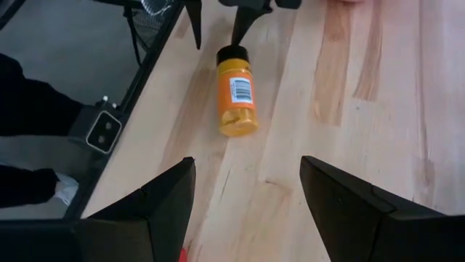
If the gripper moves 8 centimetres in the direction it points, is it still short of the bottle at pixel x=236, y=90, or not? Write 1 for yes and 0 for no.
1
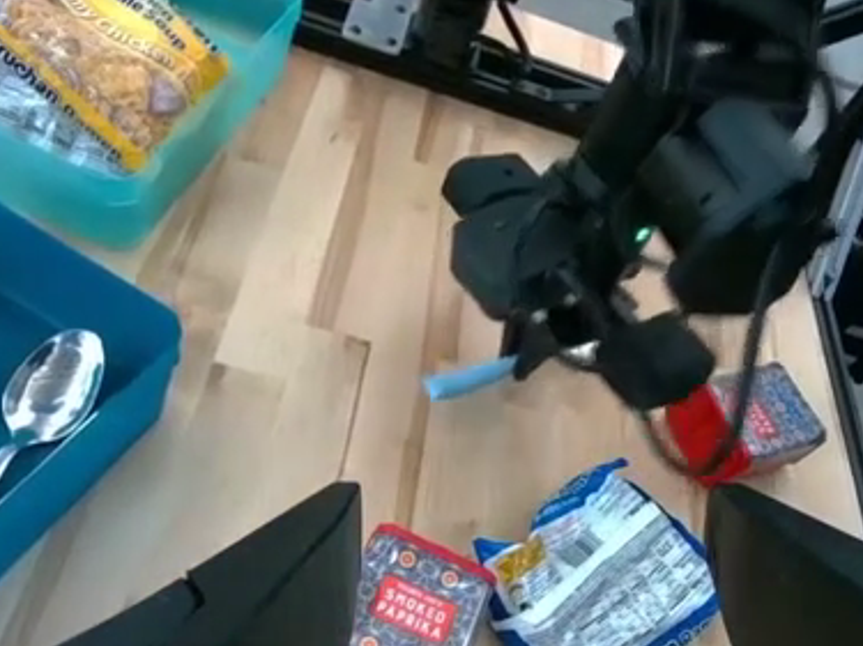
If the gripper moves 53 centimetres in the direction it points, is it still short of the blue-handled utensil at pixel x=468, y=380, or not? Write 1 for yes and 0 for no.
0
